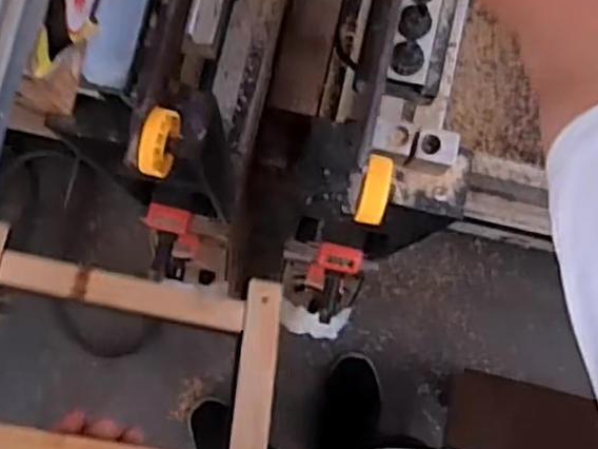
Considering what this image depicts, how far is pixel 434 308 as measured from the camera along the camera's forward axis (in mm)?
1536

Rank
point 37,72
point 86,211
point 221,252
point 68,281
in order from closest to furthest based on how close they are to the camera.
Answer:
point 37,72 → point 68,281 → point 221,252 → point 86,211

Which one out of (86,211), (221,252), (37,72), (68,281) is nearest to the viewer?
(37,72)

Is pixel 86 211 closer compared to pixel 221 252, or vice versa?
pixel 221 252

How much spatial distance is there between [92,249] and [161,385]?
12.65 inches

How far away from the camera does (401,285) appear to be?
153.9 cm

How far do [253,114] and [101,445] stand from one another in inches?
24.60

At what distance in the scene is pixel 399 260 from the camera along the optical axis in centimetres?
154.7

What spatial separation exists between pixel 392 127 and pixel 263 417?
23.5 centimetres

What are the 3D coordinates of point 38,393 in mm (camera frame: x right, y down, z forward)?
(-546, 353, 1532)

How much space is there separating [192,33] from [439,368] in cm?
103.7

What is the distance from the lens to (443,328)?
5.020 ft

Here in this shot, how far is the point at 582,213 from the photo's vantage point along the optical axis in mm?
279

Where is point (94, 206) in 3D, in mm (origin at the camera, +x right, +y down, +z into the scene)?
(-419, -38, 1496)

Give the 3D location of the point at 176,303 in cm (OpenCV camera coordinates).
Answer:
(-9.3, 5.9, 55.7)

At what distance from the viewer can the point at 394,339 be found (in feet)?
5.010

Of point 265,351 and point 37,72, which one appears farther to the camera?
point 265,351

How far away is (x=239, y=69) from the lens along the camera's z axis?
1.005 metres

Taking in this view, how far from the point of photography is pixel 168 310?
55.2 cm

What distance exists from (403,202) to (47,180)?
43.98 inches

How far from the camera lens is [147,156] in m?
0.517

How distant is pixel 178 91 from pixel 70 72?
0.558 feet
